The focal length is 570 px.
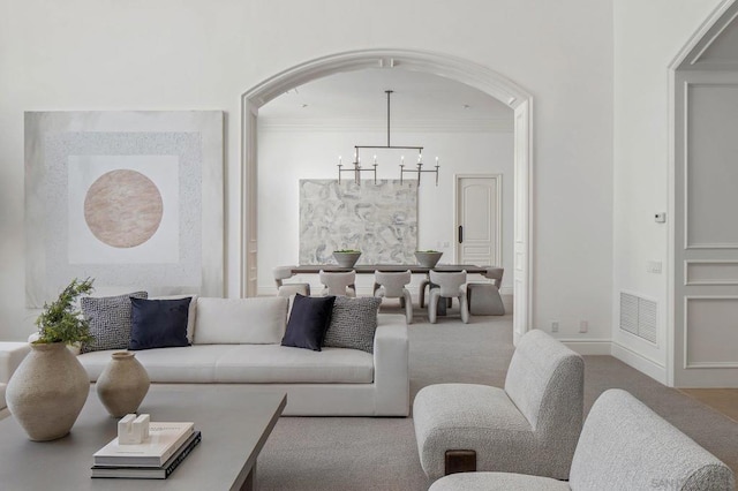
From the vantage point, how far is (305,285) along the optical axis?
723 cm

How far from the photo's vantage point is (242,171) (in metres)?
5.59

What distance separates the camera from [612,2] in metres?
5.63

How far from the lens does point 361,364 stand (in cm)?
379

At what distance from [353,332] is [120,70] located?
3.63m

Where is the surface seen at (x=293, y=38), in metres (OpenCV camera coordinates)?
(-0.74, -2.04, 5.60)

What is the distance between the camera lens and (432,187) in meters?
10.8

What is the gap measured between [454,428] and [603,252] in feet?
12.4

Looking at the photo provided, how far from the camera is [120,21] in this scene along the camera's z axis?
558cm

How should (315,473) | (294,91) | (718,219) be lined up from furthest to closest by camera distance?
(294,91)
(718,219)
(315,473)

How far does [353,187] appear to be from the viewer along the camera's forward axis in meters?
10.8

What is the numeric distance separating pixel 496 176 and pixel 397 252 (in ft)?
7.80

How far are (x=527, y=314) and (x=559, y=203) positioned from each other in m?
1.15

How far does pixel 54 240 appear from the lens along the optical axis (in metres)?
5.59

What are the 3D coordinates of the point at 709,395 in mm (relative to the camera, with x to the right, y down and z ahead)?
(2593, 1145, 4324)

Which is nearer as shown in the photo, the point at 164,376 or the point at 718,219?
the point at 164,376

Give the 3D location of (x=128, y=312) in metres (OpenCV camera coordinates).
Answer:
(-1.75, 0.49, 4.13)

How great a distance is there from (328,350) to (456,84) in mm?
5535

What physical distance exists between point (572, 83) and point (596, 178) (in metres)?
0.97

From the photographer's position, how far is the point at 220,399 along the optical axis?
285 cm

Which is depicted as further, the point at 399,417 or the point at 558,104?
the point at 558,104

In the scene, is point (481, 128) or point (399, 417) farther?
point (481, 128)

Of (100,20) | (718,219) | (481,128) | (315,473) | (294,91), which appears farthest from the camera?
(481,128)
